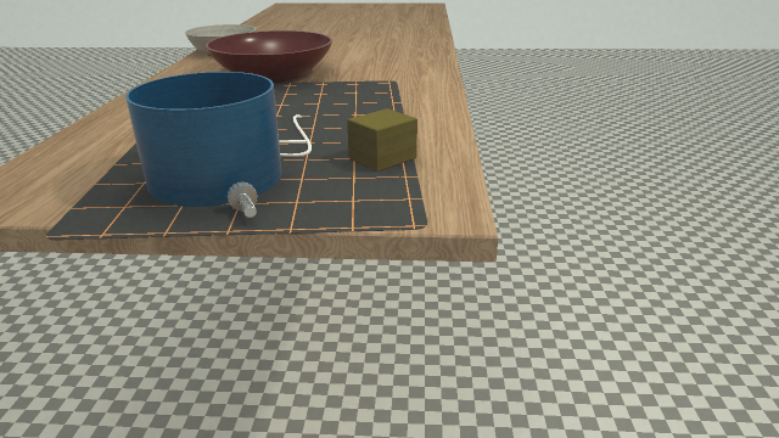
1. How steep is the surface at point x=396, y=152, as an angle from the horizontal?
~90 deg.
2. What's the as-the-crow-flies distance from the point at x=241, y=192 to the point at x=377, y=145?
~0.166 m.
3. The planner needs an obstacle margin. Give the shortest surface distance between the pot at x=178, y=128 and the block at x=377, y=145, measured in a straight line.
~0.082 m.
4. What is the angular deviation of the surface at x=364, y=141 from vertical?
~0 deg.
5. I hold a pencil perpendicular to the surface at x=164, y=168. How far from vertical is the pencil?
~89 deg.
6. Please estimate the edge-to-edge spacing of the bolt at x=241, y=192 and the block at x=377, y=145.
~0.146 m.
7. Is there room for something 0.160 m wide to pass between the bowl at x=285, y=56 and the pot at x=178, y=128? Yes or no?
Yes.
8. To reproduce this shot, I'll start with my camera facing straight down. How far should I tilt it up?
~62 deg.
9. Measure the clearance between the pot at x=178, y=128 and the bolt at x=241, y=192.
~0.015 m.
